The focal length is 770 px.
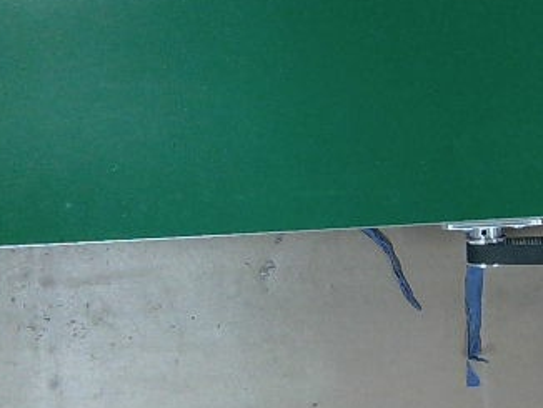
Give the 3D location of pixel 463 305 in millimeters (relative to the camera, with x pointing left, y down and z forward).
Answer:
(-109, 58, 433)

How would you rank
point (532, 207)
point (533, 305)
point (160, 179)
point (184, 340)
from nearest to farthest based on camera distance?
point (532, 207) < point (160, 179) < point (533, 305) < point (184, 340)

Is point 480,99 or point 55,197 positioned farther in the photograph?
point 55,197

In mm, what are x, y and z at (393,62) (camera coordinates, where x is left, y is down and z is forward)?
(-56, -66, 355)

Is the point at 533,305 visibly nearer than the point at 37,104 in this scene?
No

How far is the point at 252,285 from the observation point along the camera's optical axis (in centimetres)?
45.1

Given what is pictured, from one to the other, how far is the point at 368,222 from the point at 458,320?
112mm

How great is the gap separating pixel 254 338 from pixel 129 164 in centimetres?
13.6

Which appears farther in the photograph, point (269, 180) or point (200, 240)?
point (200, 240)

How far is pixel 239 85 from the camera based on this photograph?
36.6 cm

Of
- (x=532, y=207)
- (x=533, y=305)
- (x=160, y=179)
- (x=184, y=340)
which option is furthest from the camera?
(x=184, y=340)

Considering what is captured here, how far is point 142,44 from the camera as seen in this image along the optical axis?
1.218 feet

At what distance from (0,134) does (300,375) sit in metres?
0.206

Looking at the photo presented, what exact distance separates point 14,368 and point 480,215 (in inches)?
11.42

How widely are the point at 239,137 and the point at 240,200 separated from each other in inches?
1.17

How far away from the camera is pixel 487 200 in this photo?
35.2 centimetres

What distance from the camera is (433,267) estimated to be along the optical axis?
1.423 ft

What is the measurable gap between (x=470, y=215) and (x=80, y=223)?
184 millimetres

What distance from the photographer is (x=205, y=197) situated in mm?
372

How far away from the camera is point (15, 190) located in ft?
1.267

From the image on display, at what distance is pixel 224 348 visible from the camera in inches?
18.00

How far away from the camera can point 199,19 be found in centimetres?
36.6

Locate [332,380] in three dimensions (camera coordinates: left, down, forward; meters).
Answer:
(-0.035, 0.103, 0.450)
